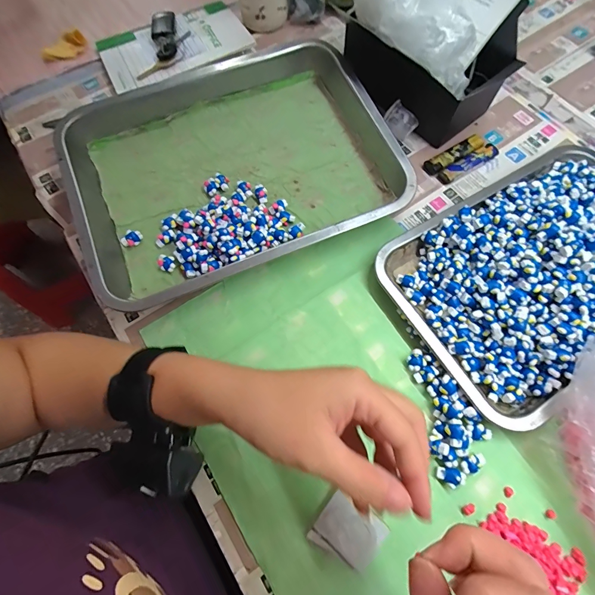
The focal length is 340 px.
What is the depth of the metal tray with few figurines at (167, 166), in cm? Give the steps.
Endpoints: (74, 225), (386, 123)
True span ≈ 38.4 cm
Span in pixels = sqrt((386 - 74)^2 + (225 - 123)^2) = 328 px
Distance from the camera = focal length * true span / span in pixels = 340 * 38.4 / 328 = 39.8 cm
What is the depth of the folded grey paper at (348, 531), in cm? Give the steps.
Endpoints: (320, 512), (378, 549)
True span ≈ 5.5 cm
Span in pixels = sqrt((378 - 320)^2 + (549 - 512)^2) = 69 px
Distance from the camera = focal length * true span / span in pixels = 340 * 5.5 / 69 = 27.1 cm
